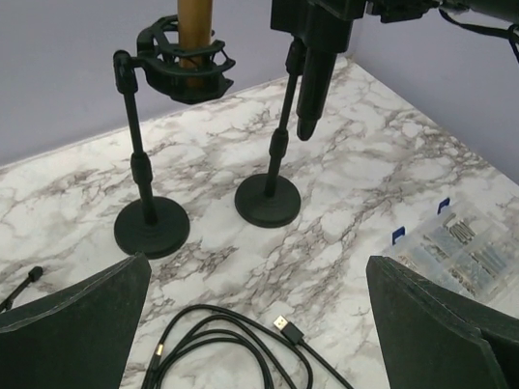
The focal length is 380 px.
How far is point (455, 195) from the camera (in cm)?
70.6
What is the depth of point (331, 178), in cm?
69.2
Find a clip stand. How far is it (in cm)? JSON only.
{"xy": [268, 200], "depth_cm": 61.8}
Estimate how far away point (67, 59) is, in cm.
56.8
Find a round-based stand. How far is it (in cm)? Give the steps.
Position in the image: (160, 238)
Endpoints: (114, 227), (188, 227)
Size in the image = 188 − 114 = 74 px
True size ≈ 10.6 cm
Depth = focal length × true size / size in the image = 380 × 10.6 / 74 = 54.4 cm
